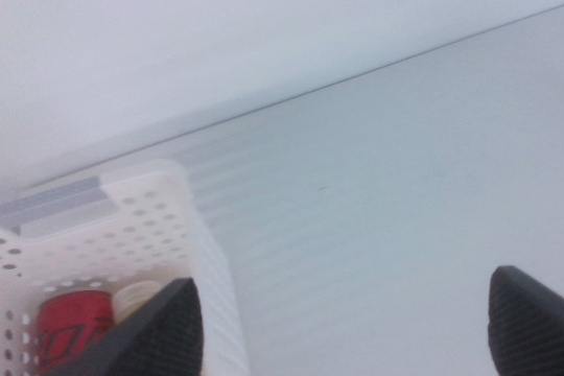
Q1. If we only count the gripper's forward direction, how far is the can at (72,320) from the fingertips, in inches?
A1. about 8 inches

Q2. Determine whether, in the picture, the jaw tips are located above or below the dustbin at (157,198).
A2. below

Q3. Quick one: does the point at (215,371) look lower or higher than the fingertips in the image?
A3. lower

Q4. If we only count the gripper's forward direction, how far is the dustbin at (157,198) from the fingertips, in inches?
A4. about 8 inches

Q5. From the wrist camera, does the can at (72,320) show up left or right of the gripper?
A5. left

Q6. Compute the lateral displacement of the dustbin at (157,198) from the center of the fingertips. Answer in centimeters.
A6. 12 centimeters to the left

